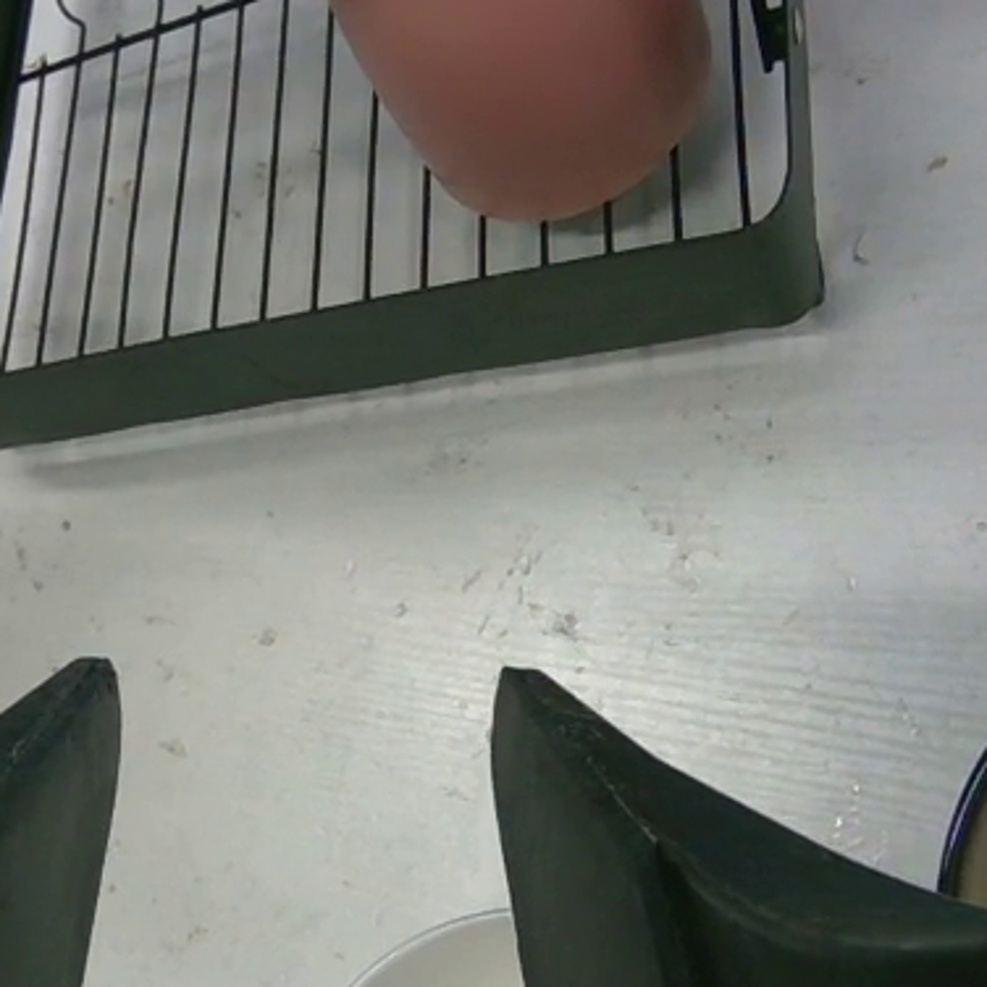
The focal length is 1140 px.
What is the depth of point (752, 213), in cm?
30.6
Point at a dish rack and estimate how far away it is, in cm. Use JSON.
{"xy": [206, 253], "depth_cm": 39.8}
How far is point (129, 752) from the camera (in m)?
0.354
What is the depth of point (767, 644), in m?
0.275
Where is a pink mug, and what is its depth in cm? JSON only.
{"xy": [523, 17], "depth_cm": 24.3}
